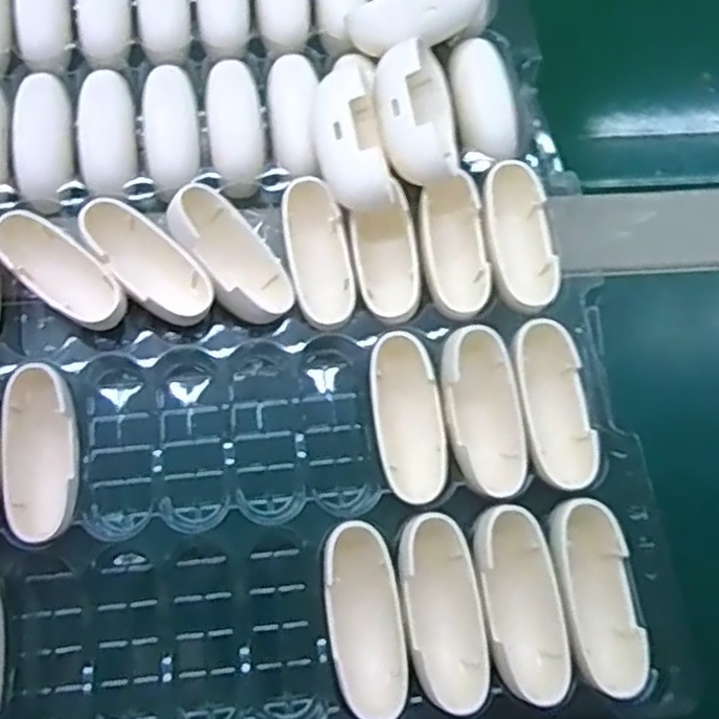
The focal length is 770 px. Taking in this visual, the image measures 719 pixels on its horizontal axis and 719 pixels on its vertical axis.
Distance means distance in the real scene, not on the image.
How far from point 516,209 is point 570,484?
12.6 centimetres

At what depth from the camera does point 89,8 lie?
36.1 centimetres

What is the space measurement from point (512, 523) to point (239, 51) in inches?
10.15

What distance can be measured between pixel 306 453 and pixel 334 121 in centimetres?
14.7

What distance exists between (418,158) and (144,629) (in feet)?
0.751

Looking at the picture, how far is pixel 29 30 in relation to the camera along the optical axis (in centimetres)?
35.4

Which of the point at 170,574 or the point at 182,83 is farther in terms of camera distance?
the point at 182,83

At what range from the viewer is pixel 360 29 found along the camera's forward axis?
1.194 feet

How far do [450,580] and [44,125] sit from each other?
27.3cm

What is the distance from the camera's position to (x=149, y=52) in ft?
1.182

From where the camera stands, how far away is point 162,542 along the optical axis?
0.329 m

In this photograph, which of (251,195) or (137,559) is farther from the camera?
(251,195)

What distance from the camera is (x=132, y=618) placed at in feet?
1.055

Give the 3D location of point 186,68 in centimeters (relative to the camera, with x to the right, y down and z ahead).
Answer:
(-8.6, -14.6, 36.3)

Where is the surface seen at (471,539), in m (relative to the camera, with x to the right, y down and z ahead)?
(0.043, 0.071, 0.335)

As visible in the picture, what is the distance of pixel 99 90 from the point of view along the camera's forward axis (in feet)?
1.156

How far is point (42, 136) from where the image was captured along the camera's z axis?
340 millimetres

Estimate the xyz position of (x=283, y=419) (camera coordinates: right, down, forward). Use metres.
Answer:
(-0.035, 0.026, 0.350)

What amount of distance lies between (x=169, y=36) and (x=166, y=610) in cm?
27.0

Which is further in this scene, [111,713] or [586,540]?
[586,540]

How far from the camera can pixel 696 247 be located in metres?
0.402
